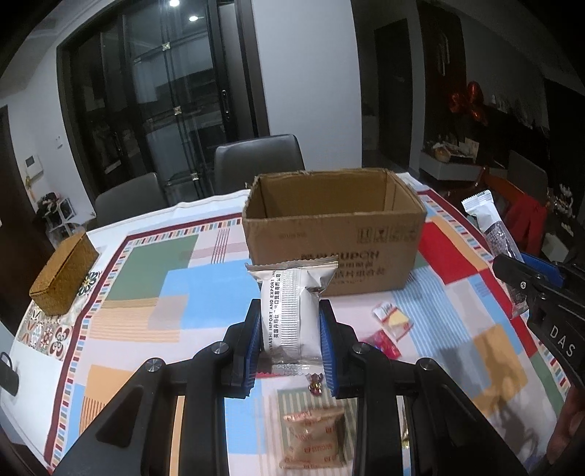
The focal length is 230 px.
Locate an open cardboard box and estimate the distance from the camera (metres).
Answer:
(332, 234), 0.261 metres

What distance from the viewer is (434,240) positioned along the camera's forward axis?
1.362 ft

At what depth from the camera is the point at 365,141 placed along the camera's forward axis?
3.145 metres

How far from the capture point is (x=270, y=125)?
1.209 meters

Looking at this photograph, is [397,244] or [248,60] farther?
[248,60]

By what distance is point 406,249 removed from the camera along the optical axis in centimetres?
27.2

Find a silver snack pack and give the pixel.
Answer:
(290, 304)

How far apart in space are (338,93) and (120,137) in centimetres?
157.6

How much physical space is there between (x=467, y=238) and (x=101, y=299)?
86.5cm

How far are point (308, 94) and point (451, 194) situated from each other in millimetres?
971

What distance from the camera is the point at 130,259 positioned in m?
0.487

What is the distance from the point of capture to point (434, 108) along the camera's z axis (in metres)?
1.725

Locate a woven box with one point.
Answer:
[63, 269]

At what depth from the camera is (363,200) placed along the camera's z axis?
0.386 meters

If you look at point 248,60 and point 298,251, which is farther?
point 248,60

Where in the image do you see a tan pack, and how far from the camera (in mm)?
(314, 435), 165 mm

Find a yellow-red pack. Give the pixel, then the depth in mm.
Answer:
(391, 316), 291 mm

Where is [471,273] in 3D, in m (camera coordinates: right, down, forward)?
(0.349, 0.047, 0.328)

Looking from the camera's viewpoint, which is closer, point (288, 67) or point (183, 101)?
point (288, 67)

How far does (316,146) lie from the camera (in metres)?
1.320

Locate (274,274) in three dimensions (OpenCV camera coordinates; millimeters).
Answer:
(-8, 13, 111)

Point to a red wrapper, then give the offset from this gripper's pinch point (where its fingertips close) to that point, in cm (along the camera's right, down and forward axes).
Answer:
[384,342], offset (11.9, 8.3, 11.8)

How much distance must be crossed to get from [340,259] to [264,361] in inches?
8.33
